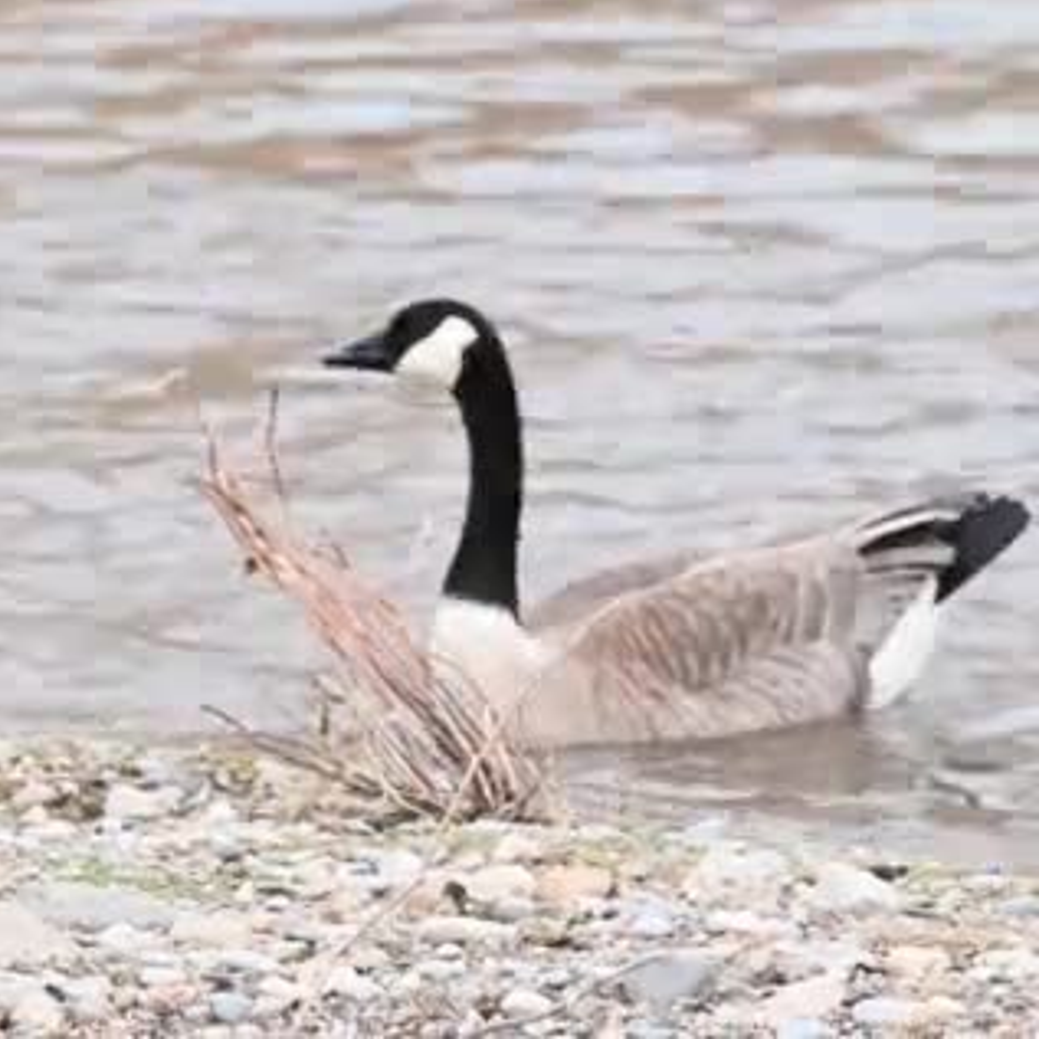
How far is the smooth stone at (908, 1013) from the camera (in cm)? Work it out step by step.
Opposite edges: (851, 1011), (965, 1011)
True span ≈ 16.1 cm
Span in the image = 965 - 851 = 114 px
Focal length ≈ 8950 px
Depth = focal length × true span / span in the image = 8950 × 16.1 / 114 = 1264.0 cm
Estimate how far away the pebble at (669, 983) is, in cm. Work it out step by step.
Opposite edges: (618, 987), (720, 973)
True span ≈ 14.9 cm
Span in the image = √((720 - 618)² + (987 - 973)²) = 103 px
Depth = focal length × true span / span in the image = 8950 × 14.9 / 103 = 1294.7 cm
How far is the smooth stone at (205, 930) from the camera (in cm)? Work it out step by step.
Opposite edges: (169, 929), (251, 935)
True span ≈ 12.6 cm
Span in the image = √((251 - 169)² + (935 - 929)²) = 82 px
Depth = focal length × true span / span in the image = 8950 × 12.6 / 82 = 1375.2 cm
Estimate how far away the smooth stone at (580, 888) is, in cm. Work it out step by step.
Opposite edges: (536, 886), (614, 886)
True span ≈ 12.8 cm
Span in the image = 614 - 536 = 78 px
Depth = focal length × true span / span in the image = 8950 × 12.8 / 78 = 1468.7 cm
